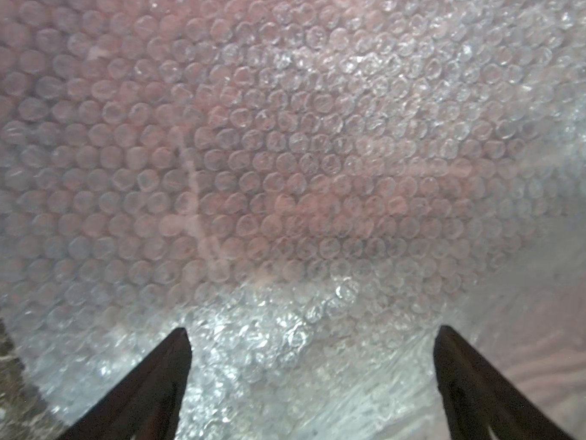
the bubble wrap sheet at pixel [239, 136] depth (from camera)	0.133 metres
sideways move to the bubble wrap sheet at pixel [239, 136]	0.033 metres to the left
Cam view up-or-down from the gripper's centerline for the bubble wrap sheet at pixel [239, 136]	up
